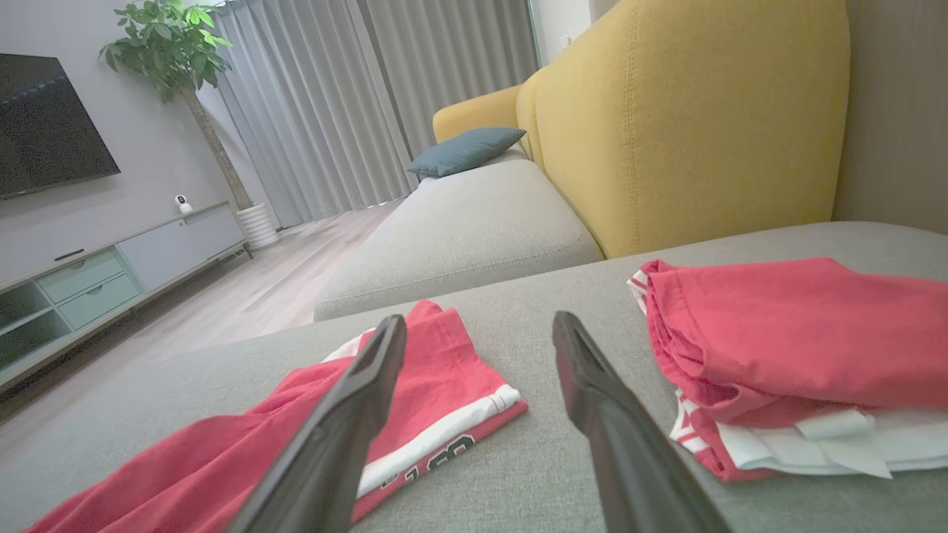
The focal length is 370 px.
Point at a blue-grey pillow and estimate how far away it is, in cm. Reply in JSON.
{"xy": [459, 154], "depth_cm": 164.6}
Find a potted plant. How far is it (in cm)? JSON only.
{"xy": [166, 50], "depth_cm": 255.4}
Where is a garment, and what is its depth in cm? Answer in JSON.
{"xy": [179, 489], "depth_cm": 19.4}
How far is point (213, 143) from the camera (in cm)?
301.3
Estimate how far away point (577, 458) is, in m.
0.203
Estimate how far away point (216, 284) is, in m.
2.524
